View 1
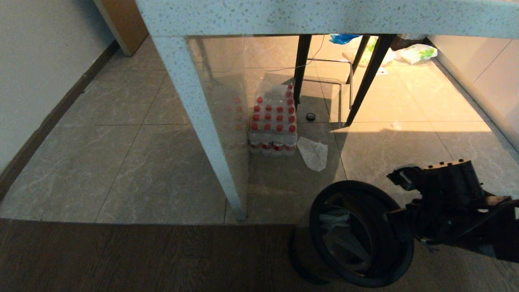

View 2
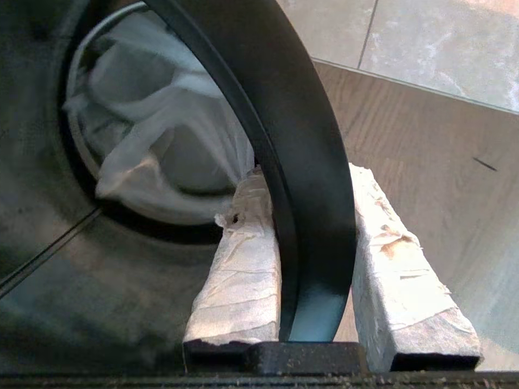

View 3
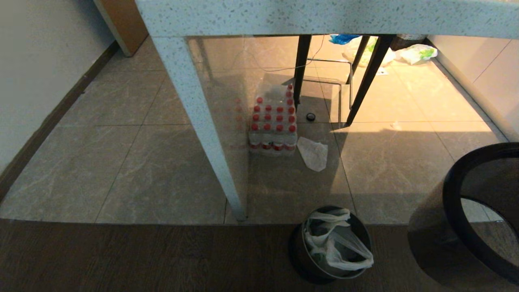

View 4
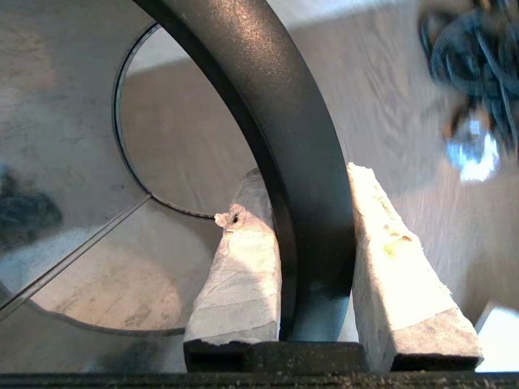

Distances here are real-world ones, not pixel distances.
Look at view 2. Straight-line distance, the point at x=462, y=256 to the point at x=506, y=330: 23.7 centimetres.
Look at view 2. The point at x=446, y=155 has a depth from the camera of 64.0 centimetres.
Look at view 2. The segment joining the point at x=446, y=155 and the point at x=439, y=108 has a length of 9.1 centimetres.
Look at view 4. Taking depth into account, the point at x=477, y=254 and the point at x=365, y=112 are 42.3 centimetres apart.
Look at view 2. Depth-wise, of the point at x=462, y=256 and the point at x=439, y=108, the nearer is the point at x=439, y=108.
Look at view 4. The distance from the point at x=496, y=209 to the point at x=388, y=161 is 28.1 centimetres.
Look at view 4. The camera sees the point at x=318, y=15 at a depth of 83.0 centimetres.
